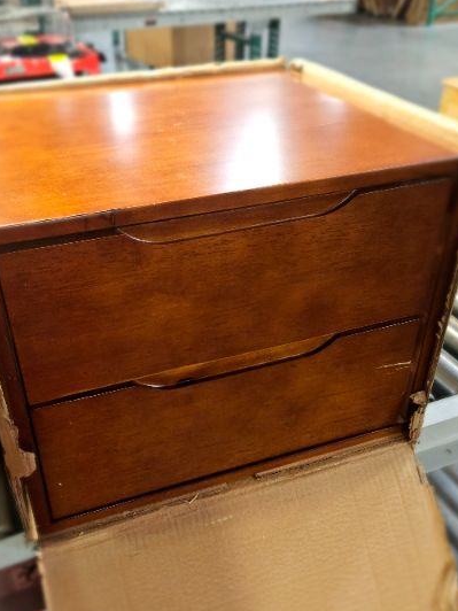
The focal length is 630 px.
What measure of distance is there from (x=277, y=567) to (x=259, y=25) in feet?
8.80

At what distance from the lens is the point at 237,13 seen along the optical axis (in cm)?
239

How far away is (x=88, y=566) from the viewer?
62 cm

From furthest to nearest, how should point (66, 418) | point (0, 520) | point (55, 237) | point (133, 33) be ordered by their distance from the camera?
point (133, 33), point (0, 520), point (66, 418), point (55, 237)

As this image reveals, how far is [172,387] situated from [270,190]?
0.20m

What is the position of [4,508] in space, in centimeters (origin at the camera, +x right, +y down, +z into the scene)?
(-26, 23, 70)

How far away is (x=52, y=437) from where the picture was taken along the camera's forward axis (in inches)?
21.9

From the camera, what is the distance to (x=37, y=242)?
463mm

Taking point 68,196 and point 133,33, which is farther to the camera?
point 133,33

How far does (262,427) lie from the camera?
65cm

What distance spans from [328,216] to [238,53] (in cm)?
323

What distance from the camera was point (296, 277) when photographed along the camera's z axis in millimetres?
561

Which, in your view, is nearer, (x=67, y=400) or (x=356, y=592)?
(x=67, y=400)

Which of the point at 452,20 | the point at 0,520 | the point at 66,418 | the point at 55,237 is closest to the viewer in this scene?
the point at 55,237

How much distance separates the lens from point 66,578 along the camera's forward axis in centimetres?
61

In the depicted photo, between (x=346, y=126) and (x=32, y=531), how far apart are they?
50cm

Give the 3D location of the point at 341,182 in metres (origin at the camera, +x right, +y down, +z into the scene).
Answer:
(0.09, -0.10, 0.52)

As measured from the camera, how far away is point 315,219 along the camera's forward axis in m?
0.54

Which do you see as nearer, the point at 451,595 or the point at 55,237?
the point at 55,237

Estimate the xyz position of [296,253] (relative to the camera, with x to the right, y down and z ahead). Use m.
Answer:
(0.06, -0.04, 0.55)

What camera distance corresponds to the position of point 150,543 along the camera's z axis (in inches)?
25.1

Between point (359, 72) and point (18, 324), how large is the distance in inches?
167

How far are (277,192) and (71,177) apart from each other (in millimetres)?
176
